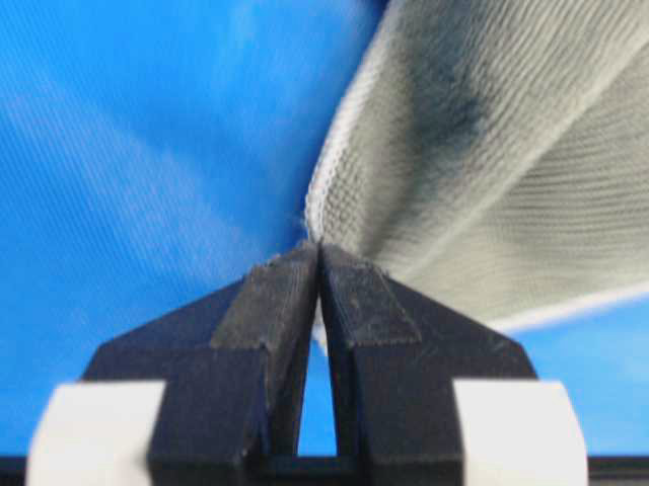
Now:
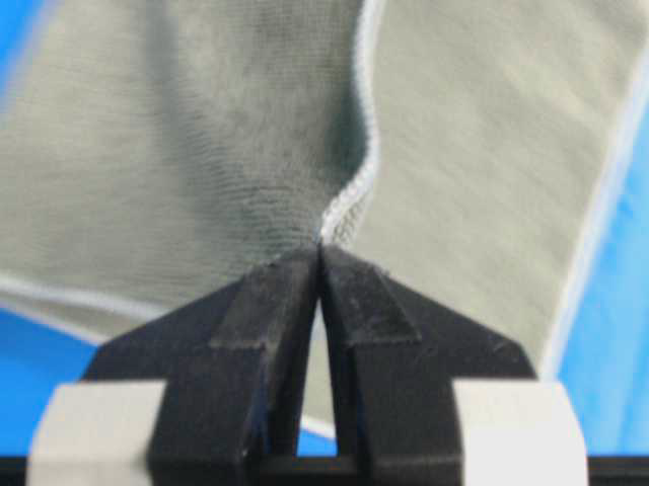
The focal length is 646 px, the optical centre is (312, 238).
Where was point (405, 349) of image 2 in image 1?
on the gripper
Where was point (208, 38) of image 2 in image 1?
out of view
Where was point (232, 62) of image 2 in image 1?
out of view
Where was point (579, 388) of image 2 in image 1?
out of view
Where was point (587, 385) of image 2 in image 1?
out of view
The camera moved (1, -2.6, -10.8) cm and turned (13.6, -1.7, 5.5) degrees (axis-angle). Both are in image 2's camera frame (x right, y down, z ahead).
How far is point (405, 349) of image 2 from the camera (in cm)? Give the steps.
In image 1: it moves with the camera, so can't triangulate
Depth ≈ 8.2 cm
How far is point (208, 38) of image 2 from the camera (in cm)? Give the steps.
In image 1: out of view, so can't triangulate
Depth ≈ 28.0 cm
